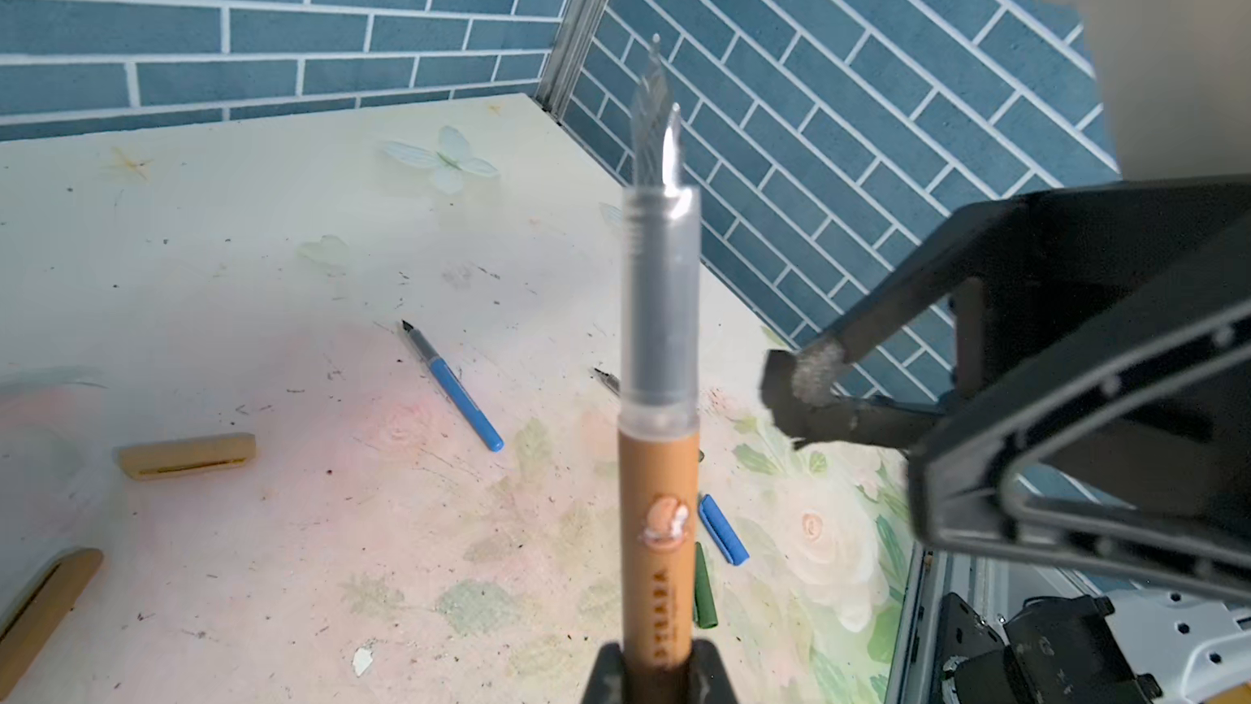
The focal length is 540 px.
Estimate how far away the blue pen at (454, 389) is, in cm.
41.2
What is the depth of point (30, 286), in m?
0.318
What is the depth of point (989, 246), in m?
0.128
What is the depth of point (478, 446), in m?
0.396
